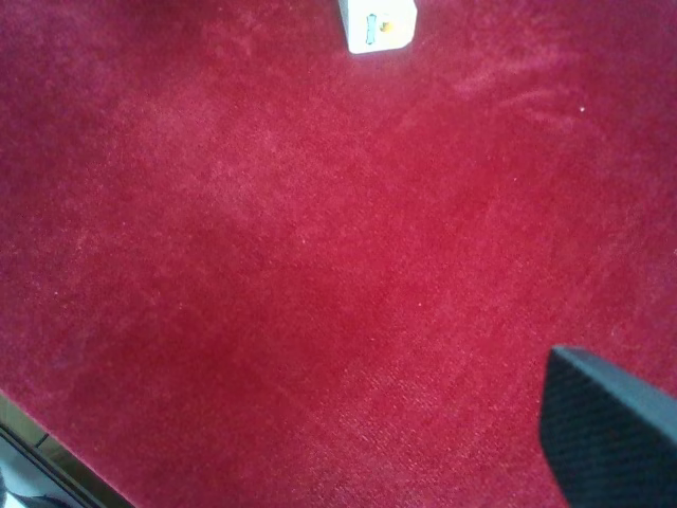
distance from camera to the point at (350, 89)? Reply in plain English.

In this image, the depth of the point at (350, 89) is roughly 395 millimetres.

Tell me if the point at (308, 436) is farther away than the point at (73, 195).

no

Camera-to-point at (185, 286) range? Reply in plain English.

The point at (185, 286) has a depth from the camera of 344 millimetres.

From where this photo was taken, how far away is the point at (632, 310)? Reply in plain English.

From the viewpoint of this photo, the point at (632, 310) is 339 millimetres away.

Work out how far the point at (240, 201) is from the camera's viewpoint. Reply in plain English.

The point at (240, 201) has a depth from the camera of 364 millimetres.

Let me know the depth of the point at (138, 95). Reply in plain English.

Along the camera's viewing axis, the point at (138, 95) is 393 millimetres out.

